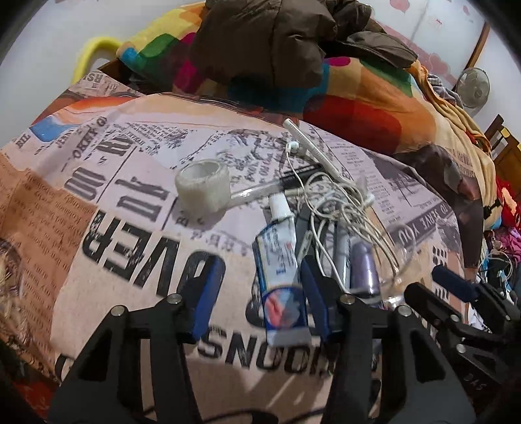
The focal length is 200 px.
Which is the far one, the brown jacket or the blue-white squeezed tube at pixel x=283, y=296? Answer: The brown jacket is deeper.
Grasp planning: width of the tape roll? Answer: Best guess: 3.7 cm.
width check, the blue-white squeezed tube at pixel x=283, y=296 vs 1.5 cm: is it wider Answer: yep
